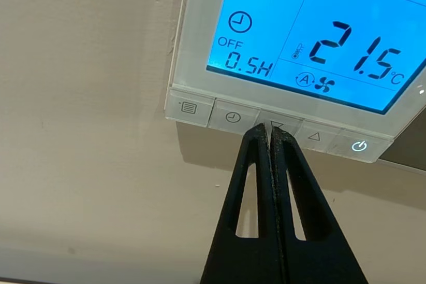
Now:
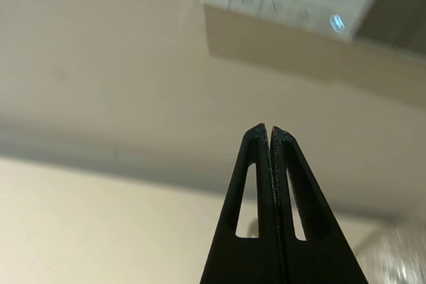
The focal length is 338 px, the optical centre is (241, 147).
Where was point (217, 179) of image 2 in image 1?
[198, 277]
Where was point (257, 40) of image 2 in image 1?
hidden
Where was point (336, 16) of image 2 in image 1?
[358, 137]
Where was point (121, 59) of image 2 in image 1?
[66, 165]
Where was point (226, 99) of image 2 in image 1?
[207, 206]
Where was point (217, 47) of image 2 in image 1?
[193, 155]
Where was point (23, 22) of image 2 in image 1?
out of view
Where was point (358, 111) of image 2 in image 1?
[373, 218]
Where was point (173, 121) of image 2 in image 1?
[140, 225]
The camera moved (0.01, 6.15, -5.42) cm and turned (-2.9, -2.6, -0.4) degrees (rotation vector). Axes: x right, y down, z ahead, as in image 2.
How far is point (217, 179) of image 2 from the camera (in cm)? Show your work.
Same point in image 1: (198, 277)
Lens distortion: small
Corrected for the turn = (198, 277) rotated by (2.9, 2.6, 0.4) degrees = (213, 257)
Parallax in y = 257 - 179 = 78 px
Pixels from centre = 257 - 147 = 110 px
Depth = (focal length * move down - pixels from centre * move ahead) / parallax = (338 * 6.15 - 110 * (-5.42)) / 78 = (2078.7 - (-596.2)) / 78 = 2674.9 / 78 = 34.3 cm
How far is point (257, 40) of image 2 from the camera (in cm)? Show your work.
Same point in image 1: hidden, so can't triangulate
Depth: about 21.7 cm
